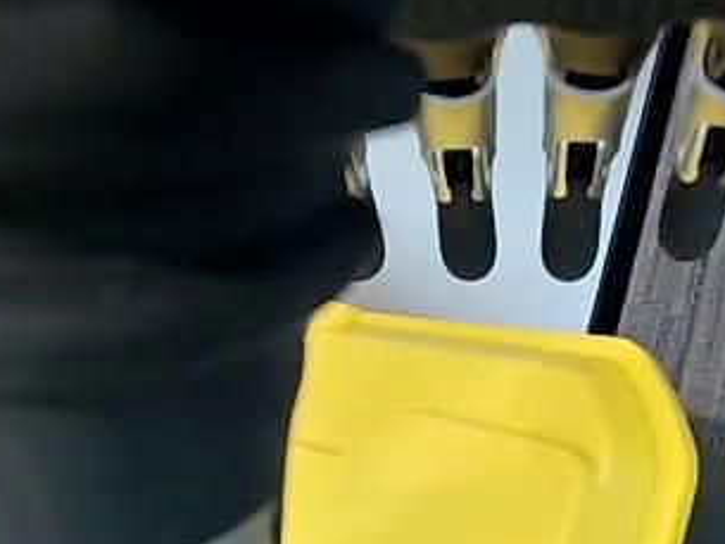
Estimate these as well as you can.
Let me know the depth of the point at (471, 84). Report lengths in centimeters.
approximately 12.1 centimeters
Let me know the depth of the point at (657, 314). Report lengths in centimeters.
approximately 78.2 centimeters
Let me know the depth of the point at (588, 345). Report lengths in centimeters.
approximately 33.6 centimeters
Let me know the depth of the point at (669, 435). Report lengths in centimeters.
approximately 29.5 centimeters
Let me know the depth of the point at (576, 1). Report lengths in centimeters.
approximately 7.9 centimeters
